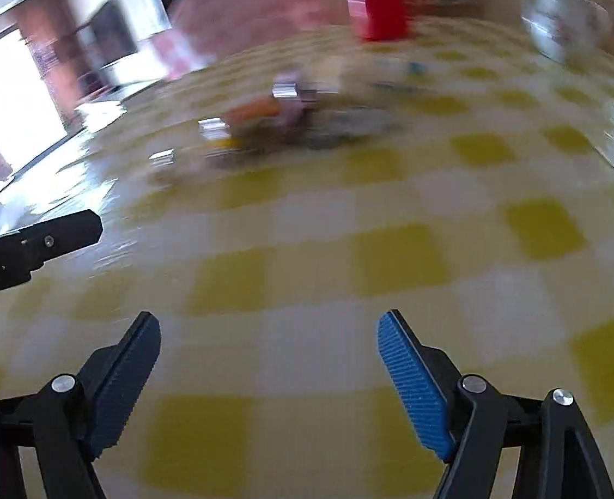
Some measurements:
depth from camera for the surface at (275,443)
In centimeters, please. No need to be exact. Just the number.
14
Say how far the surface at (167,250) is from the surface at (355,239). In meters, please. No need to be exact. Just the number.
0.15
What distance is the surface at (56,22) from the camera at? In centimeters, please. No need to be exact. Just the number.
299
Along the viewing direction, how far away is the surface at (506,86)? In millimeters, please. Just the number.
365
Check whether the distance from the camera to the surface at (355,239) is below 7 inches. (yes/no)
no
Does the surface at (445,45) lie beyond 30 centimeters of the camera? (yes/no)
yes
